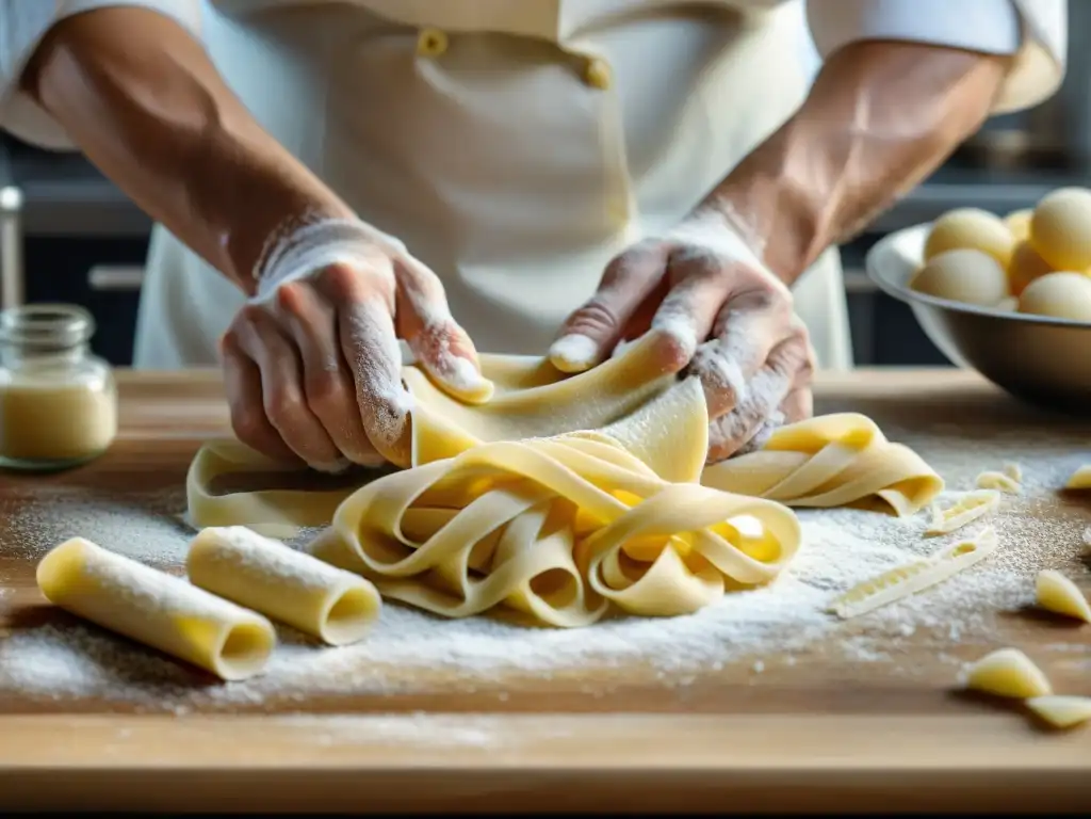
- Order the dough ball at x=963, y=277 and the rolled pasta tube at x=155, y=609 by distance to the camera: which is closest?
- The rolled pasta tube
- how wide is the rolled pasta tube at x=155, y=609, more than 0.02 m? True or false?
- True
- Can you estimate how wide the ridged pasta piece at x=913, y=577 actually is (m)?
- 0.015 m
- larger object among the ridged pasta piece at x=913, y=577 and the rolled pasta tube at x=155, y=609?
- The rolled pasta tube
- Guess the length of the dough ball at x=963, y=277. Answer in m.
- 0.059 m
